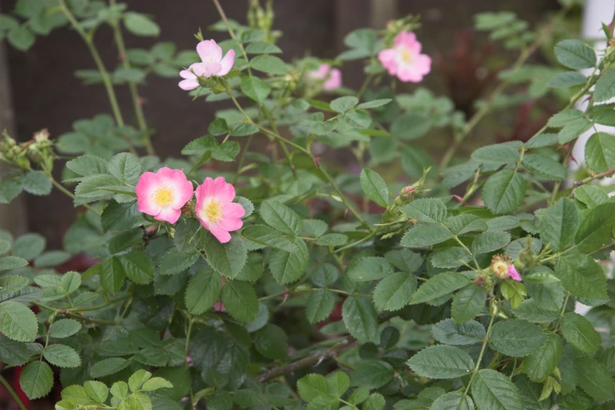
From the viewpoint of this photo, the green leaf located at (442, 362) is 0.570 meters away.
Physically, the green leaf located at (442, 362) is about 0.040 meters in length.
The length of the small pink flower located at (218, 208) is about 0.041 meters.
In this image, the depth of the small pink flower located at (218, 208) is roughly 0.574 meters.
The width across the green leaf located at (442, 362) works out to 0.020 meters.
